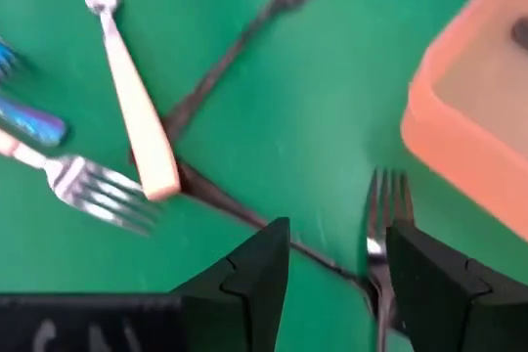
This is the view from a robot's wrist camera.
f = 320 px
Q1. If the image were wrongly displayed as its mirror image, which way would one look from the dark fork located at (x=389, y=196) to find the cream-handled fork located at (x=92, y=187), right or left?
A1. right

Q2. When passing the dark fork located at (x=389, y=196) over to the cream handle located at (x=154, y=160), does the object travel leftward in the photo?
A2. yes

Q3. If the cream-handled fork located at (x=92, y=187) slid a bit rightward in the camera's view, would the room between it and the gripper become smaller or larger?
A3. smaller

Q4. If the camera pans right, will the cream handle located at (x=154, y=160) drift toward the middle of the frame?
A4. no

